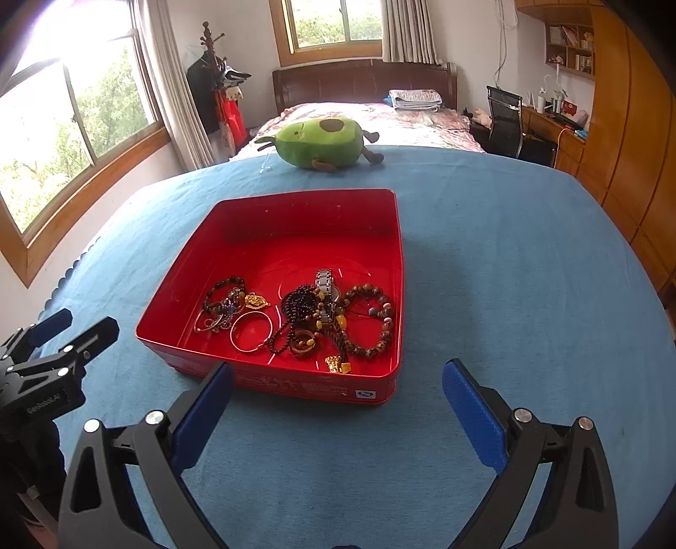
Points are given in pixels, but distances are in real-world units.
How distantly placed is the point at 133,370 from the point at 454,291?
0.404 meters

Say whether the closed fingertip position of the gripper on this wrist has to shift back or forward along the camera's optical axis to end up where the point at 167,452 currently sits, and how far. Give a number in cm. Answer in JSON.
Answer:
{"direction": "back", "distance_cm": 7.7}

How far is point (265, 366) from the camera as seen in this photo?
167mm

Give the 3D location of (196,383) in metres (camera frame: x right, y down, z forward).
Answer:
(-0.149, 0.100, 0.231)

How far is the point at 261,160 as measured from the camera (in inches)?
23.36

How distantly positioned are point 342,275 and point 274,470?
219mm

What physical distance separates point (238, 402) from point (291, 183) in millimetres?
401

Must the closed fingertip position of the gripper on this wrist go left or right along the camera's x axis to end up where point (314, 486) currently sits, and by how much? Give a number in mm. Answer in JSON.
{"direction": "left", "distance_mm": 19}

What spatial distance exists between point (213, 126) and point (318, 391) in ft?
7.929

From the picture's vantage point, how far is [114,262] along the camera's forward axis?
1.346ft

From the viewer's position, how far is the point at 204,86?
1470mm

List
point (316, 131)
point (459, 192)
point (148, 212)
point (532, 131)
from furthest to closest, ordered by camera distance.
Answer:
point (532, 131), point (148, 212), point (316, 131), point (459, 192)

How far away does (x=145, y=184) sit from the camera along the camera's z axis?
1320 mm

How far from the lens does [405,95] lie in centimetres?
168.1

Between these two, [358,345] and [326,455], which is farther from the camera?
[358,345]

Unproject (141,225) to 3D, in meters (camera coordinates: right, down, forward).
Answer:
(-0.481, -0.153, 0.491)

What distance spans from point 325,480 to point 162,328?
0.741 ft

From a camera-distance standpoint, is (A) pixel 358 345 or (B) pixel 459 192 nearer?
(A) pixel 358 345

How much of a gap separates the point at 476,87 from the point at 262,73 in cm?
217.2

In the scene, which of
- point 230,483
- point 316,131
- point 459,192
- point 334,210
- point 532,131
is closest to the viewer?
point 230,483

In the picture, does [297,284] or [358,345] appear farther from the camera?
[297,284]

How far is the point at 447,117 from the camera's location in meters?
1.689

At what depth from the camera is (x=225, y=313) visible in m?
0.278

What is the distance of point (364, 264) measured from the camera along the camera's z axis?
12.25 inches

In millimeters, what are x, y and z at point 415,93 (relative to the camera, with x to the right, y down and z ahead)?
(655, -1648, 1673)

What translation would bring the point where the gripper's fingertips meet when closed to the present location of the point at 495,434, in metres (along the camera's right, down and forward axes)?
(0.047, 0.009, -0.070)

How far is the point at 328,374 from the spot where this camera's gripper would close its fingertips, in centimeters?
3.7
